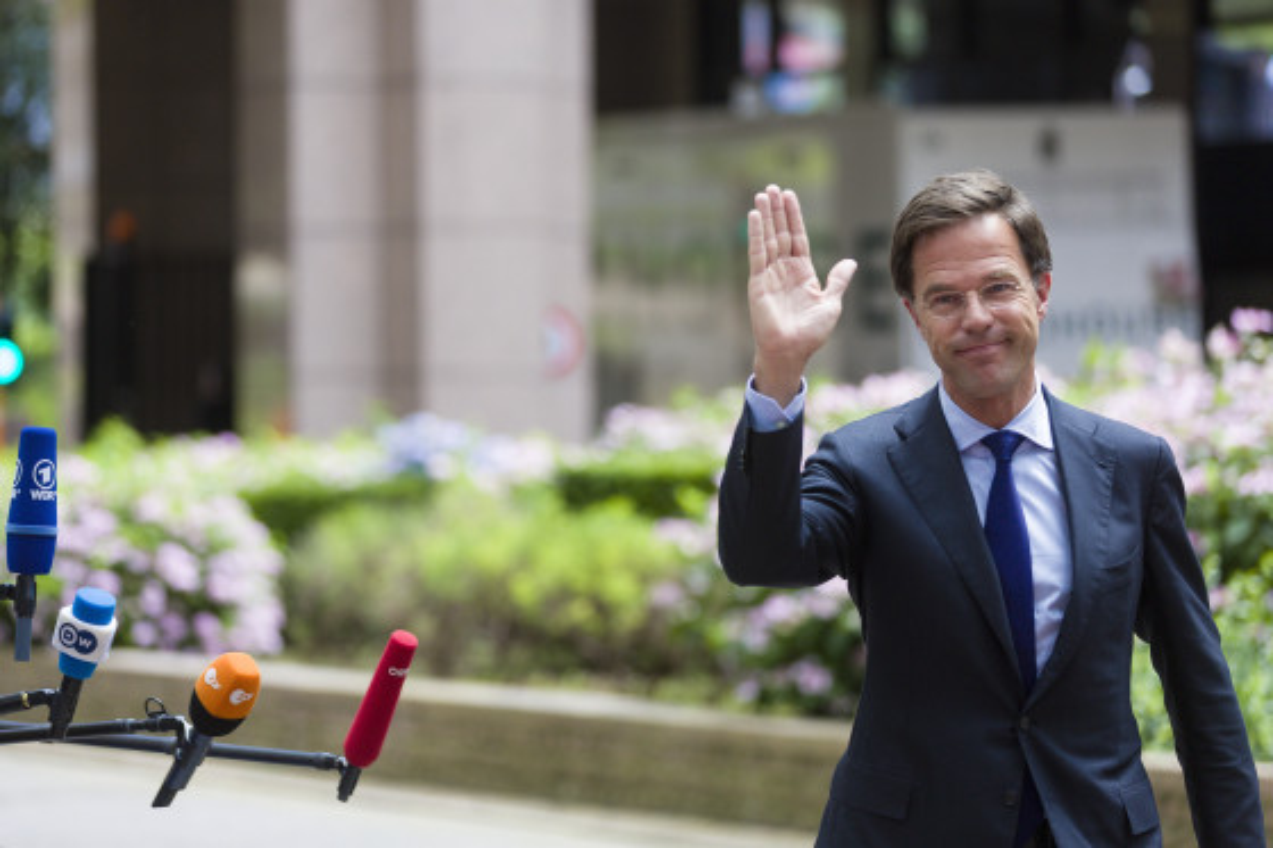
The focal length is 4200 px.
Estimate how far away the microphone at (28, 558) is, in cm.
503.5
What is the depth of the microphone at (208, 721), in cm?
487.1
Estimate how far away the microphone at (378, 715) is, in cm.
520.3
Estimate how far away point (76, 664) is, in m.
4.820
